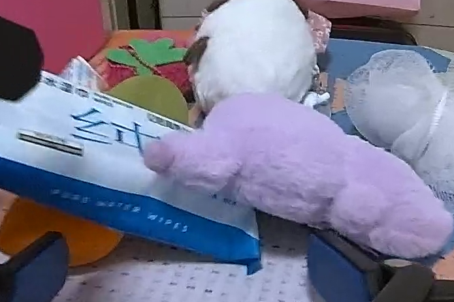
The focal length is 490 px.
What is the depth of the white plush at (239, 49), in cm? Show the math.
Physical size ≈ 7.5 cm
Endpoints: (185, 57), (315, 39)
Size in the image = √((315 - 185)² + (57 - 39)²) = 131 px
Depth = focal length · physical size / size in the image = 490 · 7.5 / 131 = 28.1 cm
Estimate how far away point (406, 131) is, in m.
0.207
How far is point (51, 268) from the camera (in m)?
0.121
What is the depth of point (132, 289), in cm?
17.8
